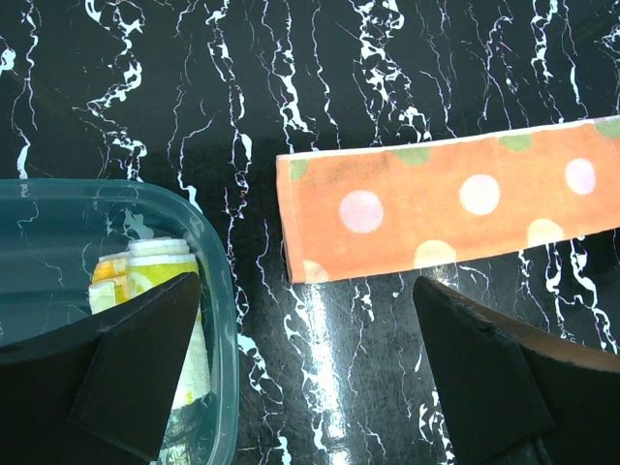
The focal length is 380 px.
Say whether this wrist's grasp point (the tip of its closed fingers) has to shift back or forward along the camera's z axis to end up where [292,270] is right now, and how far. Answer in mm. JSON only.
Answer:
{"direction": "forward", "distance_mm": 205}

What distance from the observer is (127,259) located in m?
0.285

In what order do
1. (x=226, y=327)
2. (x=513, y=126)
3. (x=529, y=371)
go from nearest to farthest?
(x=529, y=371)
(x=226, y=327)
(x=513, y=126)

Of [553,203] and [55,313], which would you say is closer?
[55,313]

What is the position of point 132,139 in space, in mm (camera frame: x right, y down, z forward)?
(-168, -90, 352)

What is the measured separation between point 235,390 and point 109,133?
258mm

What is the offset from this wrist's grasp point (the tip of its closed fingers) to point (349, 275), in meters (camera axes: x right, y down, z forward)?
(0.039, 0.019, 0.222)

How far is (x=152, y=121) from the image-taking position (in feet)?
1.172

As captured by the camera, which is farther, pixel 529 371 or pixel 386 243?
pixel 386 243

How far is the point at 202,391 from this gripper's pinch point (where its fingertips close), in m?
0.198

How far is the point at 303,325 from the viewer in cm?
36.2

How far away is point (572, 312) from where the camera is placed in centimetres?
42.0

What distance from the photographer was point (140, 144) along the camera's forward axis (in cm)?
35.3

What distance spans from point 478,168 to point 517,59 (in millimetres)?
155

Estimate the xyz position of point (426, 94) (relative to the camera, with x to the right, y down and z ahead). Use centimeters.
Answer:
(12.8, -15.7, 41.8)

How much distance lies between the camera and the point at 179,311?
0.128 meters

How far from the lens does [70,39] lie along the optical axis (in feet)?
1.155

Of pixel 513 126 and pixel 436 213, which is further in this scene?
pixel 513 126

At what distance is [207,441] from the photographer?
30.3 cm

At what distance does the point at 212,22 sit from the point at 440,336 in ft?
1.266

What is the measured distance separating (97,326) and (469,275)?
38.2 centimetres

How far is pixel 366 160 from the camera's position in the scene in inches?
15.35

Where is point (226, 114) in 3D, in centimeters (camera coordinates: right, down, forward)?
(-8.4, -12.0, 37.1)

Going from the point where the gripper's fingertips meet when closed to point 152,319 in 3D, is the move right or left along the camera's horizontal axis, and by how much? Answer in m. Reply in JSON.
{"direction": "left", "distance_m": 0.043}

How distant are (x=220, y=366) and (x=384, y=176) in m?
0.242

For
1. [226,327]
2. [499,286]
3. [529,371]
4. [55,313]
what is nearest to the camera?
[529,371]

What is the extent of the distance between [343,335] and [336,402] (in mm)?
63
